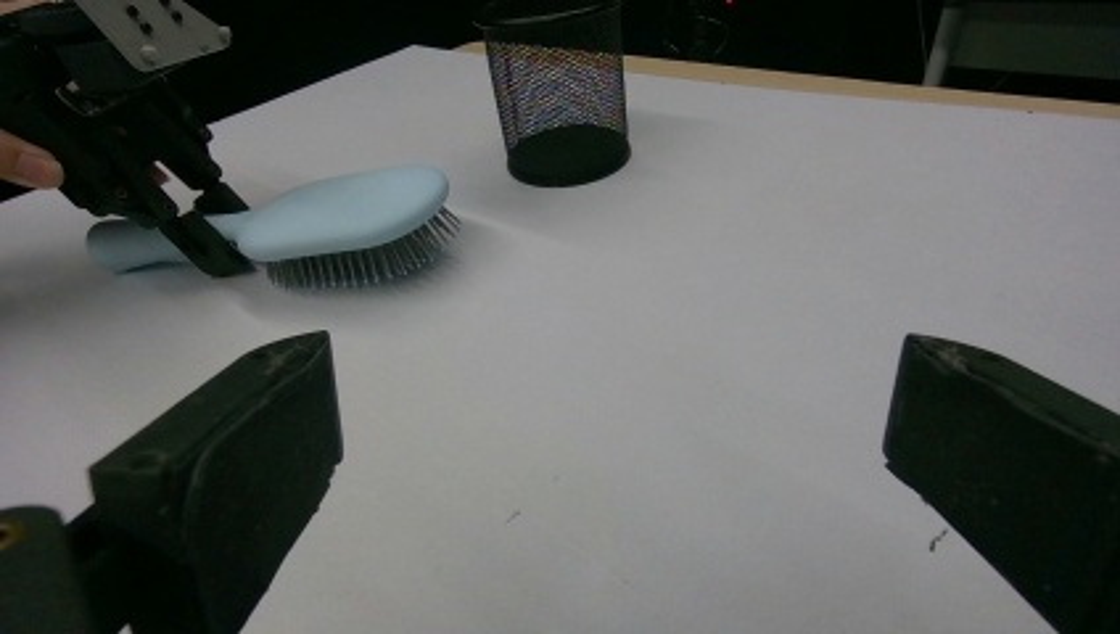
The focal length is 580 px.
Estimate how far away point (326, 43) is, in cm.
127.5
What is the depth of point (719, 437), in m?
0.202
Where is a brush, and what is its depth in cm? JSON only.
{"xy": [360, 228], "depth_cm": 26.8}
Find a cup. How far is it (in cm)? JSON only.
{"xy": [553, 38], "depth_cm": 30.1}
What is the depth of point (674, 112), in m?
0.425
